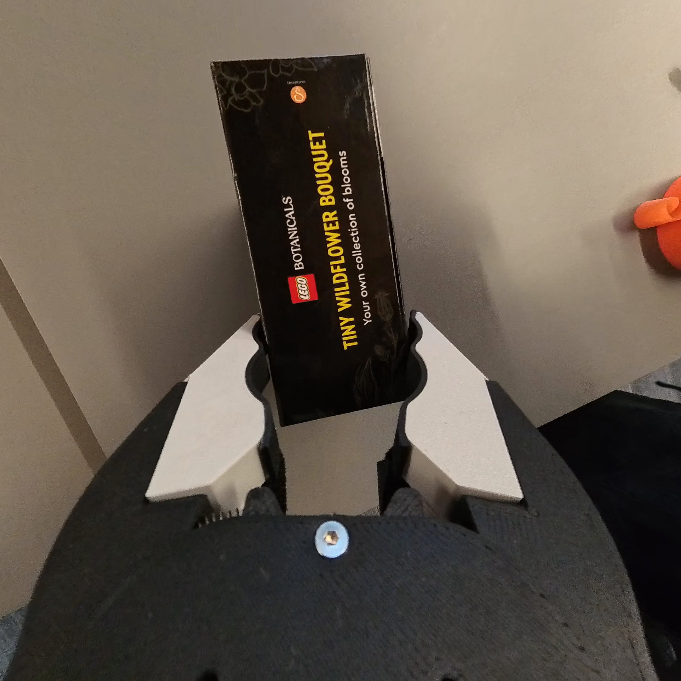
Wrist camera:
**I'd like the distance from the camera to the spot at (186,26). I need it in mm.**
193 mm.

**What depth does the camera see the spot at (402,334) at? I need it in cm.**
11.7 cm.

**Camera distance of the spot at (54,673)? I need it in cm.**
3.8 cm.

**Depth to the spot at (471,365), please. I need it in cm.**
9.7 cm.

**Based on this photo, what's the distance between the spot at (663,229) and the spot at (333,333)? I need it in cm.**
34.2 cm.

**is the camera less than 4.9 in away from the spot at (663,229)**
No.

